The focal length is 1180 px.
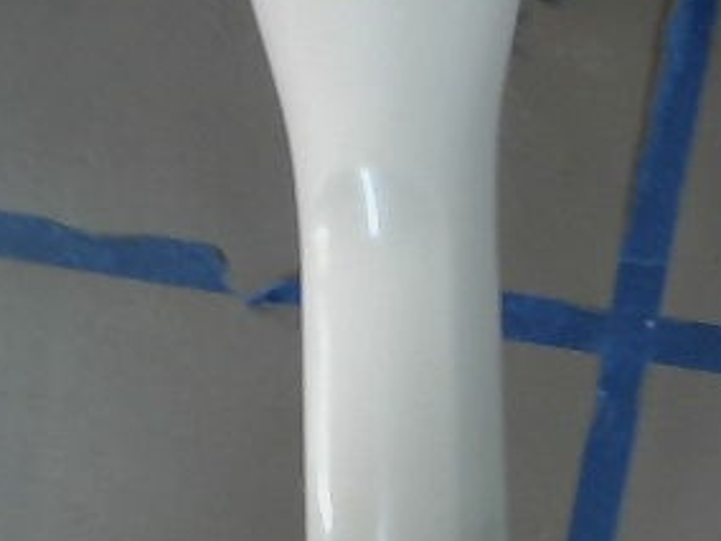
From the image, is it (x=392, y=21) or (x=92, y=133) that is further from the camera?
(x=92, y=133)

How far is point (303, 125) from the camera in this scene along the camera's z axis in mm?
140

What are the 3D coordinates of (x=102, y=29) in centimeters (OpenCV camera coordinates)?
(-5.2, -4.9, 23.7)

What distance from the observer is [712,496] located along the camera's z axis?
0.246 metres

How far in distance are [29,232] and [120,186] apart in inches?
0.87

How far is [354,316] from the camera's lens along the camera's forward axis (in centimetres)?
13.2

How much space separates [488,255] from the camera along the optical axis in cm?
13.8

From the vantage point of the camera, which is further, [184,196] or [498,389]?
[184,196]

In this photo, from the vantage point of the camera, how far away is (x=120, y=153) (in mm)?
241

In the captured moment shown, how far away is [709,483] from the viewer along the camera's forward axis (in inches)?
9.67

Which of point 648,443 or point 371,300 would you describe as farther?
point 648,443

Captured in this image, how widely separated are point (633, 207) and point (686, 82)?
2.6 cm

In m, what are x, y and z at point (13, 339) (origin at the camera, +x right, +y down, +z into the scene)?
(-0.074, 0.015, 0.249)

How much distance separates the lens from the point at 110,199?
0.243 m

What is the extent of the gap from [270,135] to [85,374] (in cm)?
6.5

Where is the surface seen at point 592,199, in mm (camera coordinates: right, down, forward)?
(46, -14, 237)

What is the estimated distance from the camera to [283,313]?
0.803 ft

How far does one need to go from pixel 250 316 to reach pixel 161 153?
0.125 ft

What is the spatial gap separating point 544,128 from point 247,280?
0.068 metres

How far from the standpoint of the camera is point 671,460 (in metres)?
0.245

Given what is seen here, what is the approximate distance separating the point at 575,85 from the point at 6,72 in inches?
4.51
